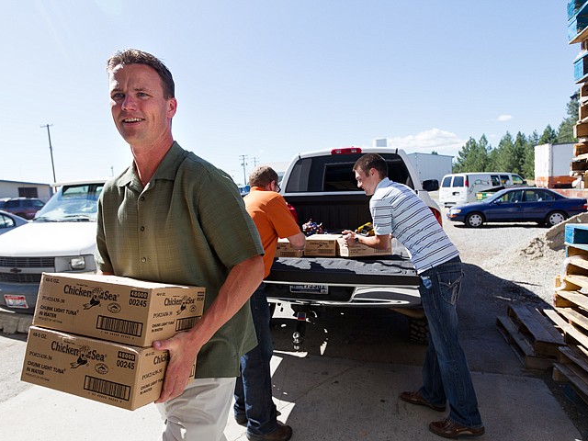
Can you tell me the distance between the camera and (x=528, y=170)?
68293mm

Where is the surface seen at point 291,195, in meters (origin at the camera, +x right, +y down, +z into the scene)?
(-0.03, -0.35, 5.38)

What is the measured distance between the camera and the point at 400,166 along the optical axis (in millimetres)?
5548

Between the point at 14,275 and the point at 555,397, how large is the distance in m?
6.12

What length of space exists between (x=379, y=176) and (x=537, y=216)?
46.3ft

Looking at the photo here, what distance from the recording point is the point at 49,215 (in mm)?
6214

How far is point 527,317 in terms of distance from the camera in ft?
14.0

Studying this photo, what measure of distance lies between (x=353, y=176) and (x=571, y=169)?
10.3 ft

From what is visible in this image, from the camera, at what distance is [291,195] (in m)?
5.38

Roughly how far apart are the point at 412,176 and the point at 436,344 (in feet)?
8.58

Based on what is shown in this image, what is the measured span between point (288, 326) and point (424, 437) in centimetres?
253

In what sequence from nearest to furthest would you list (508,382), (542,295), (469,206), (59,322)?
(59,322) → (508,382) → (542,295) → (469,206)

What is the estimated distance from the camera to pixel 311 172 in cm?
613

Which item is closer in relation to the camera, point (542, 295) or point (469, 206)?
point (542, 295)

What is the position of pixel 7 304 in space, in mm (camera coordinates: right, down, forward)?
(-3735, 1096, 5021)

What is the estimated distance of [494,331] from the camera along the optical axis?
4817 mm

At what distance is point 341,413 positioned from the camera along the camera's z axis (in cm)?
314

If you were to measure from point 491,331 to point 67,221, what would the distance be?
6.08 metres

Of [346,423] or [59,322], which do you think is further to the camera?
[346,423]

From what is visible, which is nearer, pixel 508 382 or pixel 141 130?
pixel 141 130

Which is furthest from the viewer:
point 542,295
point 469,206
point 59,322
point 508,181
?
point 508,181

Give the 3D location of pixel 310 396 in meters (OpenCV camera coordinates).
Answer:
(0.15, 1.53, 3.41)

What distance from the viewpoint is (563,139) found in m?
76.7
